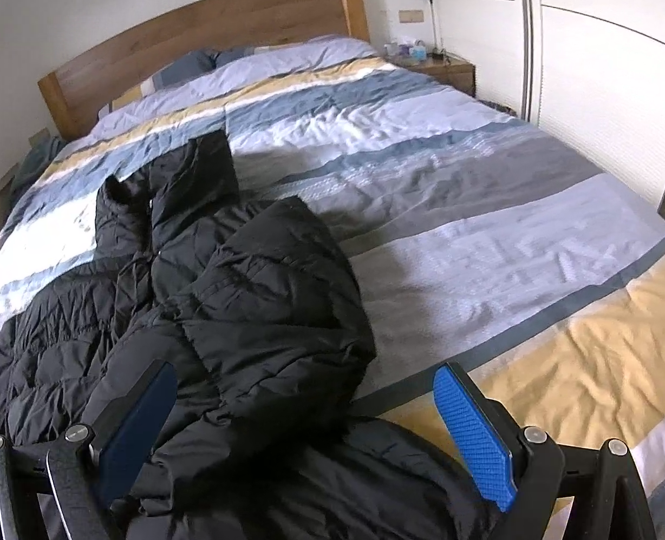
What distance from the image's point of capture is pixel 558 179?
464 millimetres

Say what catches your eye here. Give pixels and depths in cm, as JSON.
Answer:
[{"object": "nightstand", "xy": [440, 66], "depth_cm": 145.5}, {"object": "black puffer jacket", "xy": [245, 293], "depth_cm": 27.6}, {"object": "wooden headboard", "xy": [213, 39], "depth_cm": 130.9}]

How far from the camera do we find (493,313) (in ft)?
1.06

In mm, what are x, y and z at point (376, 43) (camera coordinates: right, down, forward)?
(281, -1325, 1613)

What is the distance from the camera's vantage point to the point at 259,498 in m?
0.20

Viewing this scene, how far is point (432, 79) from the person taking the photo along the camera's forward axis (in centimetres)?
94.8

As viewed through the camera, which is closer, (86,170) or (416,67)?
(86,170)

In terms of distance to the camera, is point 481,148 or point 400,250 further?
point 481,148

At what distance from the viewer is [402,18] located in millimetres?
1532

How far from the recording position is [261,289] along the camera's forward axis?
27.9cm

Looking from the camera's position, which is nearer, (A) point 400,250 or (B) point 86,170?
(A) point 400,250

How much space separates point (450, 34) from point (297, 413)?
2.12m

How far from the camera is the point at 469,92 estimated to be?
1582mm

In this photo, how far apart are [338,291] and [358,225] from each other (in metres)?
0.17

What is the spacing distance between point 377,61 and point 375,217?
1088mm

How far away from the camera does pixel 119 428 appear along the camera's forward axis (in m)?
0.07

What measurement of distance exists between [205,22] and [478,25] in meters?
1.41

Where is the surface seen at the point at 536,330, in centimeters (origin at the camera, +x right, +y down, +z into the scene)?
(21.8, 6.4, 30.1)
